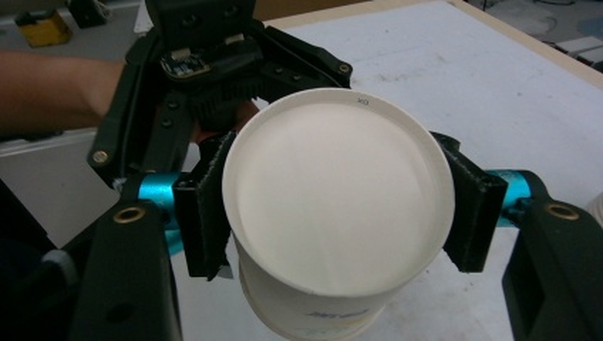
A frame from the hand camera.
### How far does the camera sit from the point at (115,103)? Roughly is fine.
5 inches

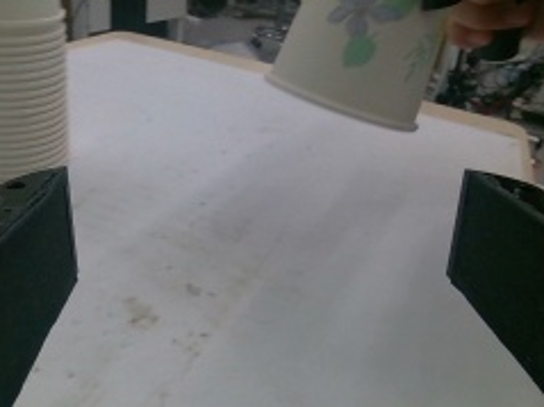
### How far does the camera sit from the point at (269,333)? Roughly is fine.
9 inches

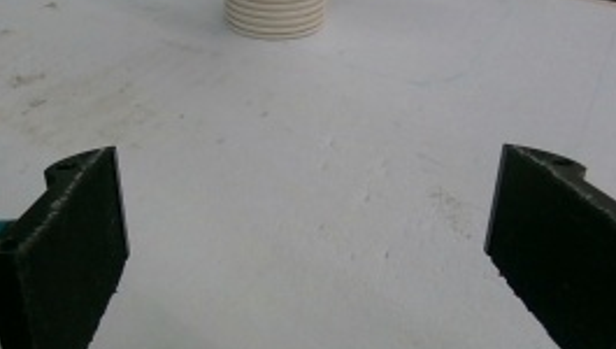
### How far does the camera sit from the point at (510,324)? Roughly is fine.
7 inches

